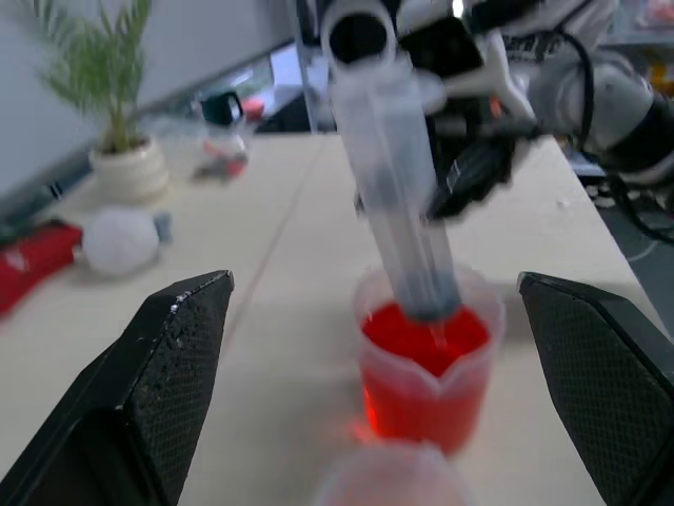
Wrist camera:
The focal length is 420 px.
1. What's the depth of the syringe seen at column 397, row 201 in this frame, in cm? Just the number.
18.8
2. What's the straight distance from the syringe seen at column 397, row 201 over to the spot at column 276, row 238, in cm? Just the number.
32.9
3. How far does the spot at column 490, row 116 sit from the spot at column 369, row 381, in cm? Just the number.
16.6
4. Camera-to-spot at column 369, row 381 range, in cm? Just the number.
25.3
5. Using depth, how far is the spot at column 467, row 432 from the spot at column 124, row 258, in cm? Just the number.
37.4
